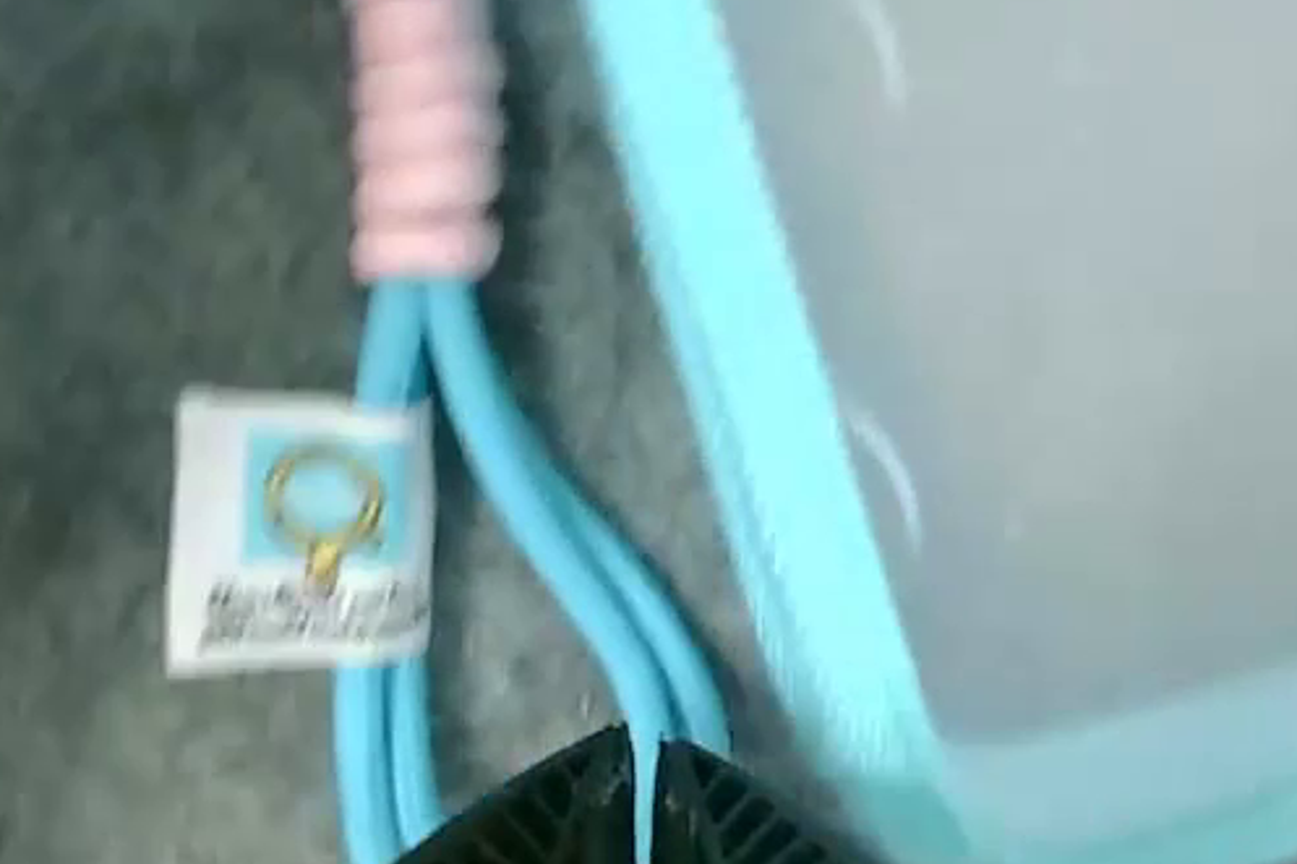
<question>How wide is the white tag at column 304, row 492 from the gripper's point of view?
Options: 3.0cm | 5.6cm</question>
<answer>3.0cm</answer>
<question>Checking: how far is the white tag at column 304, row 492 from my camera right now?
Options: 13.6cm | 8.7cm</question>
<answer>13.6cm</answer>
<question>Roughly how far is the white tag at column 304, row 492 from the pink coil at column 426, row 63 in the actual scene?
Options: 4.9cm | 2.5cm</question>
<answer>4.9cm</answer>
